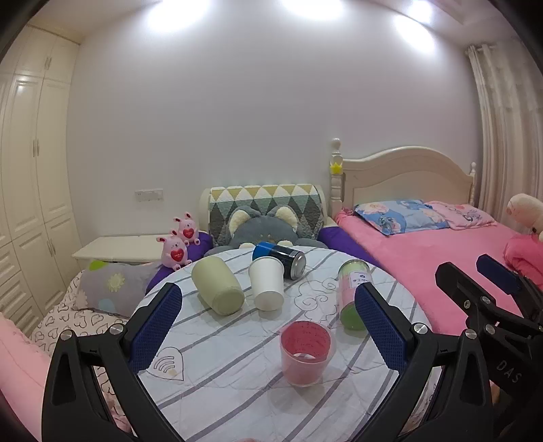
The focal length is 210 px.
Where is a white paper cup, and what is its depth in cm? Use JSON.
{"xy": [266, 270], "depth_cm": 37.6}
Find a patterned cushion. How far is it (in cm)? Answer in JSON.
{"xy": [302, 197], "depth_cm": 120.3}
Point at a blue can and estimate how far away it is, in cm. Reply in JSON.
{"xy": [293, 260], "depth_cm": 42.4}
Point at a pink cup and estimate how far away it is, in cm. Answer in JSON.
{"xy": [308, 345], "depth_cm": 24.5}
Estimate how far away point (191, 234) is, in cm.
98.1
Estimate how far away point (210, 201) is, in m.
1.181
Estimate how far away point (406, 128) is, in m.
1.225
